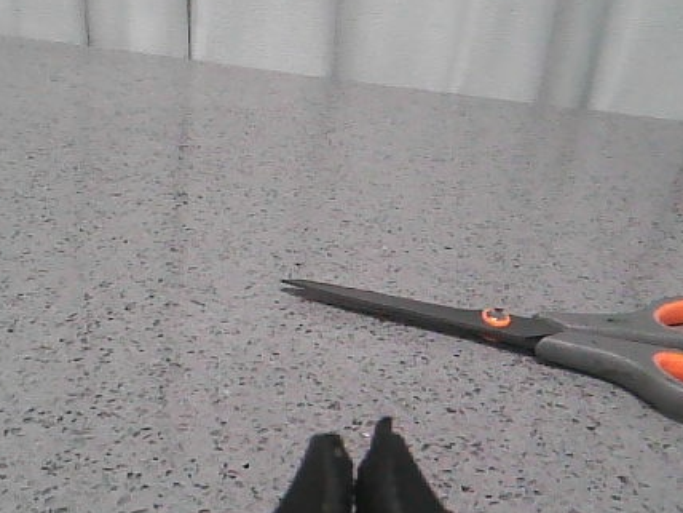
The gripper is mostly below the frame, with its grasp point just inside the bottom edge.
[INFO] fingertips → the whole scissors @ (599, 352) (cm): 18
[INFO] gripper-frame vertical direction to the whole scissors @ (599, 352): down
